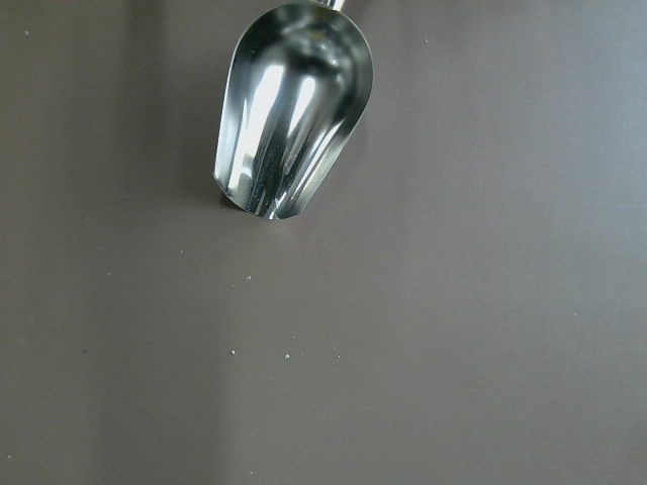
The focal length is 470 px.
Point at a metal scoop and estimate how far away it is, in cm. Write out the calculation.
Position in the image: (288, 112)
Endpoints: (225, 93), (358, 120)
Span in the image = √((358 - 225)² + (120 - 93)²) = 136 px
Actual span ≈ 9.3 cm
Depth = focal length · actual span / span in the image = 470 · 9.3 / 136 = 32.1 cm
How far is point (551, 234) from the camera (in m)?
0.360
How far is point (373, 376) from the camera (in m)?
0.345
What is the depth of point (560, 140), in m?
0.365
